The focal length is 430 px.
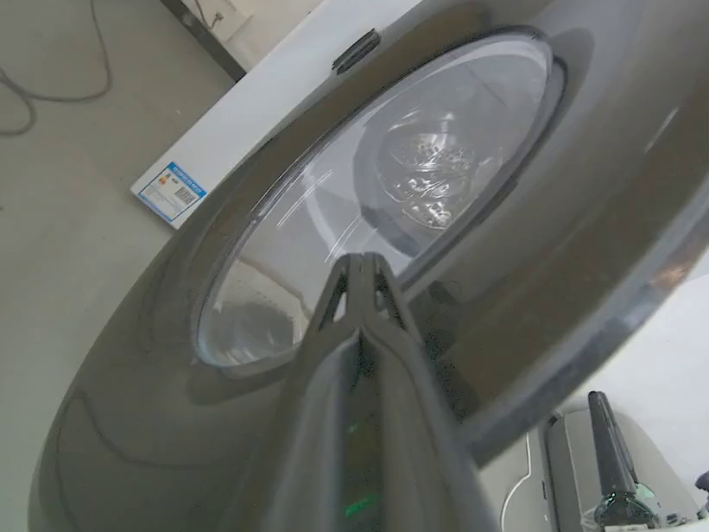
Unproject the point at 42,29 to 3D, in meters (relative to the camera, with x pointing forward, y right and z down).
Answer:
(0.680, -0.524, -0.396)

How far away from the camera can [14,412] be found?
49.8 cm

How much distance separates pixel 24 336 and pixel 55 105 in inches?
14.53

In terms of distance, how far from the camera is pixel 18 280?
0.546 m

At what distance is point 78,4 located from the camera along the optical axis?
748 millimetres

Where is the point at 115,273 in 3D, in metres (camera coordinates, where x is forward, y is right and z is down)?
(0.644, -0.360, 0.011)

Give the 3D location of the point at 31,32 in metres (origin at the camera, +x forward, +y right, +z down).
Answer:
(0.662, -0.529, -0.381)

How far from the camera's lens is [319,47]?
480 millimetres

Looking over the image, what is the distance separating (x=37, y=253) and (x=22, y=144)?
0.170 meters

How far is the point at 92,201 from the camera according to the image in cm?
65.3

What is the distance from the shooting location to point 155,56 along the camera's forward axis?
0.847m

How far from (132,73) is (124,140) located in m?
0.160

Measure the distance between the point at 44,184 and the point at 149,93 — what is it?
297mm

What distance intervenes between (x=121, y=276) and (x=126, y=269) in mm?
15

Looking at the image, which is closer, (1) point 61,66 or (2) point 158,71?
(1) point 61,66

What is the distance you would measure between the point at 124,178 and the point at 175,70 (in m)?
0.319

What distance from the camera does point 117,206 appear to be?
0.680 m

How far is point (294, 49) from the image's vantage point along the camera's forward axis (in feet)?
1.615

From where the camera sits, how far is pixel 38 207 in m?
0.592

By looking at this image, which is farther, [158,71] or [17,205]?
[158,71]

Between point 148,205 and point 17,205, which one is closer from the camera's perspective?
point 17,205
